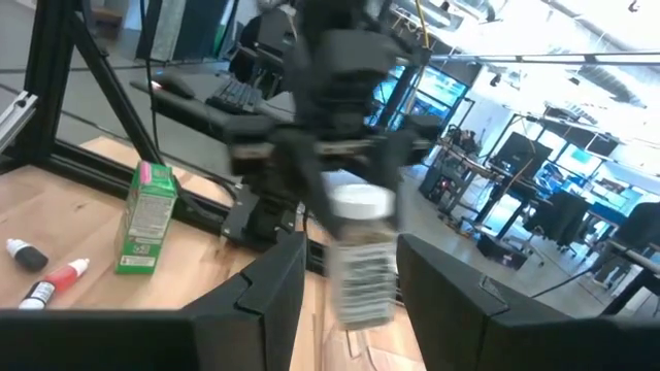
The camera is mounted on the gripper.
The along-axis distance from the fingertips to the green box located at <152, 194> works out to 25 centimetres.
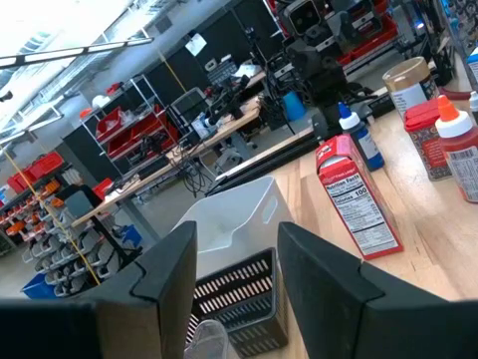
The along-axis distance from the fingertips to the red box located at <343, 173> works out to 20 centimetres.
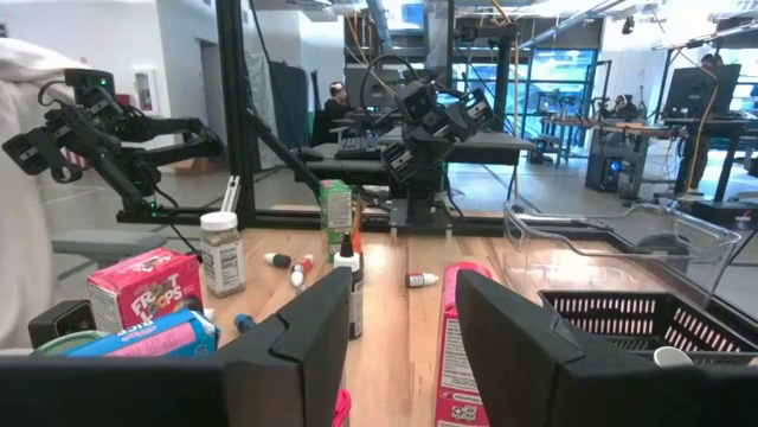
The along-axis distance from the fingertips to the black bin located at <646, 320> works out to 26 centimetres.
